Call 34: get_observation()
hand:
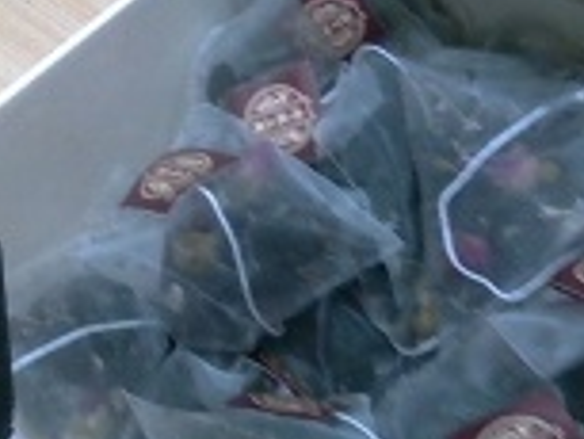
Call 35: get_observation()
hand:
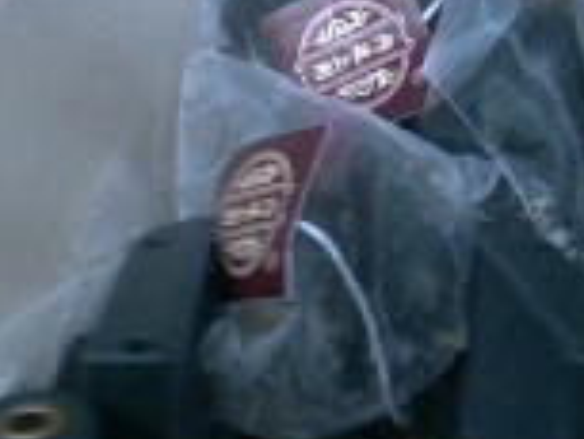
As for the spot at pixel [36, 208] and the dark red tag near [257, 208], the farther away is the spot at pixel [36, 208].
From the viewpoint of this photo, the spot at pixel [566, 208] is 10.4 cm away.
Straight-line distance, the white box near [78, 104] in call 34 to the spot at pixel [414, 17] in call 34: 8.0 cm.
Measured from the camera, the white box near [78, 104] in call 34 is 16.7 cm away.
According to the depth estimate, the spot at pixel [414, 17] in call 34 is 19.4 cm from the camera.
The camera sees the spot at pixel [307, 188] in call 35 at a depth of 9.1 cm.
